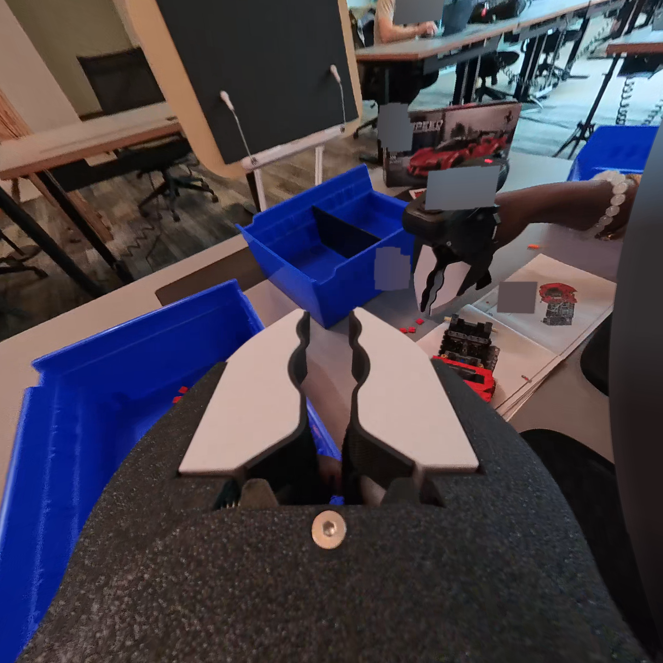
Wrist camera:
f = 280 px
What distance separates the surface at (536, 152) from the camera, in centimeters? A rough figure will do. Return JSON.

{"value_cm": 237}

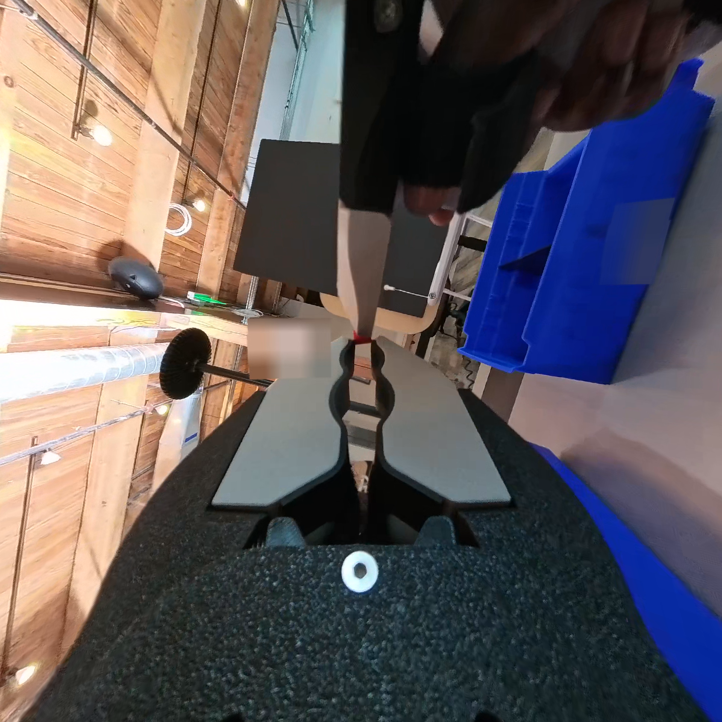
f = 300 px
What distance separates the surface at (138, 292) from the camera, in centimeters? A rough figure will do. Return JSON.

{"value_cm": 256}

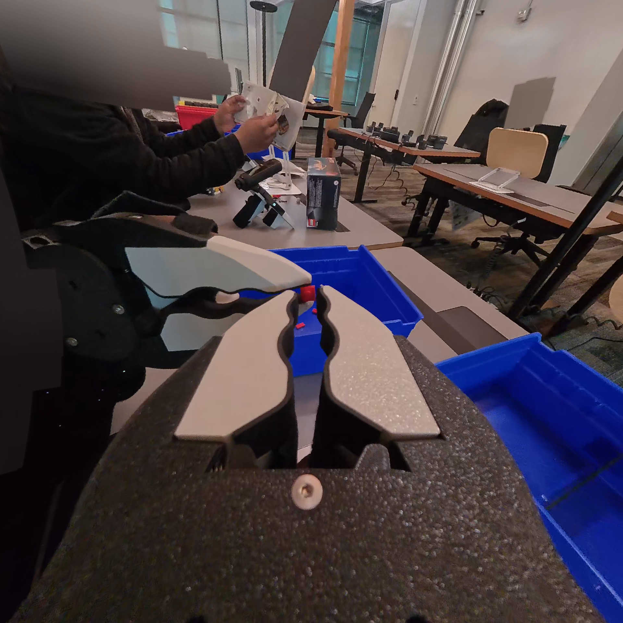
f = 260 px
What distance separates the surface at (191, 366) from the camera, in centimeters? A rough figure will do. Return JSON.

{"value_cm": 8}

